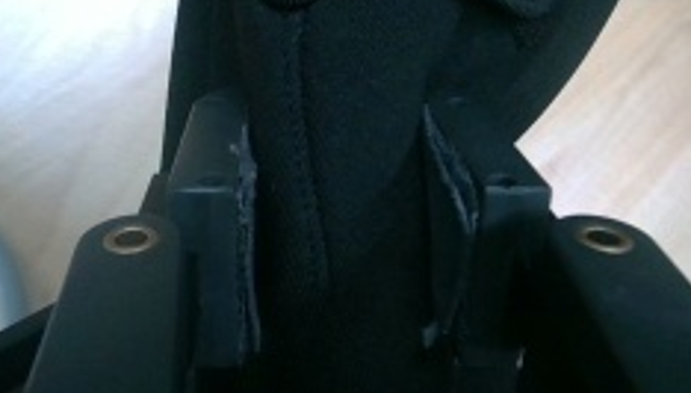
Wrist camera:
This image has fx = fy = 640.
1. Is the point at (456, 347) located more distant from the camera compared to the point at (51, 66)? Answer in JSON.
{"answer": false}
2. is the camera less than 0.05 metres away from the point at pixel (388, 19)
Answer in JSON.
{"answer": false}
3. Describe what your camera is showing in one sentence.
Two dark gripper fingers with worn inner pads reach in from the bottom of the view, with a piece of black, seamed fabric behind and between them and a pale, wood-like surface beyond.
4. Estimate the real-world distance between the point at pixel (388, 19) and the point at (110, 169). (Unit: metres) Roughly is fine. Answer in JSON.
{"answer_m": 0.17}
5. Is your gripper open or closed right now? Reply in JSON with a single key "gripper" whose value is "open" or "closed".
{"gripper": "open"}
